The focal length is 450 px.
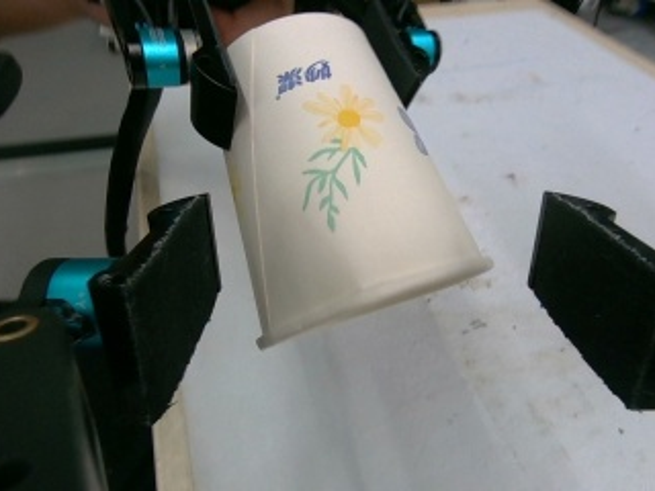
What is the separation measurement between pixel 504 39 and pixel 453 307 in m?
0.403

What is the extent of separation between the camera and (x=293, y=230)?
113mm

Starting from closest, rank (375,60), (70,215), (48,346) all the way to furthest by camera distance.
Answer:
(48,346), (375,60), (70,215)

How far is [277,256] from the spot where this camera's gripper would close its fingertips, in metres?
0.025

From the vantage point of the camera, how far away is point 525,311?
256mm

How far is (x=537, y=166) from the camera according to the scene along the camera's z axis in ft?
1.153

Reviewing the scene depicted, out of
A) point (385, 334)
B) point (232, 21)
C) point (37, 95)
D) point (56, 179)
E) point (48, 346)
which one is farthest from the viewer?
point (37, 95)

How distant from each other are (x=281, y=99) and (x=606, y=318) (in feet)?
0.312

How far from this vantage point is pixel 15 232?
3.964 ft

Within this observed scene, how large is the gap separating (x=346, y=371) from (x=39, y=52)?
7.533ft

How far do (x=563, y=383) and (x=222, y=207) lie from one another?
23.6 cm

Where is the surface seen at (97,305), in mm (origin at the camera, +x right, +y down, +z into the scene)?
(-37, 10, 71)

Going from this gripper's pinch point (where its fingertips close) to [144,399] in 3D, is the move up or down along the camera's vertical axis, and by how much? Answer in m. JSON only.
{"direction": "down", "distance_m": 0.020}

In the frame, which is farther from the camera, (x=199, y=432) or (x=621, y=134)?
(x=621, y=134)

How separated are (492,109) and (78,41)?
2190mm

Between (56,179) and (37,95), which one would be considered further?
(37,95)

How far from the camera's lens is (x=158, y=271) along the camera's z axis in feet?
0.263

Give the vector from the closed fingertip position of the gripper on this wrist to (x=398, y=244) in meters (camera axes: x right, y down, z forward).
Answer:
(0.005, -0.007, -0.008)

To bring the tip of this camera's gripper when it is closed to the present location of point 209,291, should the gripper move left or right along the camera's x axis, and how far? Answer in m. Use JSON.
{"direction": "left", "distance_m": 0.039}

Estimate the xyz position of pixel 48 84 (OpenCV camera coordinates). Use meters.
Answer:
(-1.084, -0.625, 1.746)

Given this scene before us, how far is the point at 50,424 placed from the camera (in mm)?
52

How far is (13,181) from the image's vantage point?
1.349 meters

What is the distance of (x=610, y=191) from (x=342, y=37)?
0.955ft

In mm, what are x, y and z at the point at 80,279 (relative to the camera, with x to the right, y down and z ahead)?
(-45, 6, 83)

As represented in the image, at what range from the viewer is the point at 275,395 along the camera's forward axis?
0.728 feet

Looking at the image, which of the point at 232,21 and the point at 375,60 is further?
the point at 232,21

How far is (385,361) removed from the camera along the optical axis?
23.5 cm
